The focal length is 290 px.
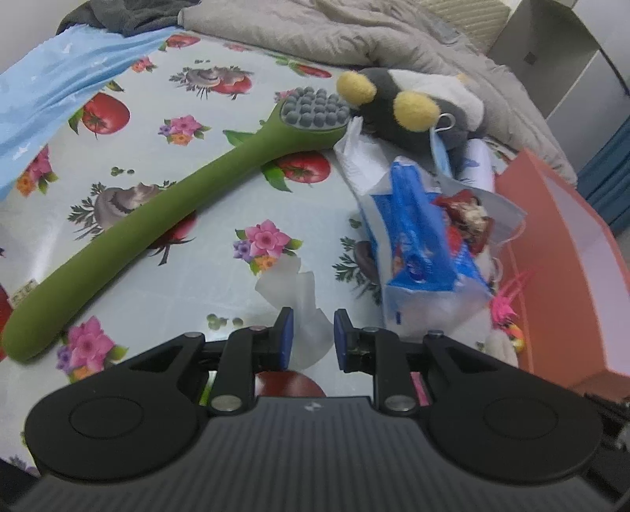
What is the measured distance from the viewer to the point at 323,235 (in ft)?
0.931

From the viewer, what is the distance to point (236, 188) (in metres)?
0.282

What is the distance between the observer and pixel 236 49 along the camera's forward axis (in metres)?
0.426

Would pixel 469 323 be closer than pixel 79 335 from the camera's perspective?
No

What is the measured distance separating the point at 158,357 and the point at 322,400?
5.4 cm

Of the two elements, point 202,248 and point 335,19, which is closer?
point 202,248

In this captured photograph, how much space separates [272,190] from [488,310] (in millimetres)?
281

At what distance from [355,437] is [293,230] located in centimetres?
23.4

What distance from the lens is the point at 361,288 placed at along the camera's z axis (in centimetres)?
26.3

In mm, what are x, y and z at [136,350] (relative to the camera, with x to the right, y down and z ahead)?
(-124, 73, 171)

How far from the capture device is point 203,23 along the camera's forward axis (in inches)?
18.18

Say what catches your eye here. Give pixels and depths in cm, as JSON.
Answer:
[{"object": "long green massage stick", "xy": [157, 221], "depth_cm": 21.1}, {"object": "crumpled white tissue", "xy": [299, 299], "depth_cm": 16.0}]

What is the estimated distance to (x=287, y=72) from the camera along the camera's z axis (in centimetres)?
43.0

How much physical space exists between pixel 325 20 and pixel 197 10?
1.029 ft

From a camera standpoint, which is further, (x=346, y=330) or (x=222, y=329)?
(x=222, y=329)

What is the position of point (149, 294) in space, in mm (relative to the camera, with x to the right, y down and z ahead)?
(-124, 36, 196)

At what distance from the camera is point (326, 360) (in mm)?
213

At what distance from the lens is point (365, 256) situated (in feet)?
0.938
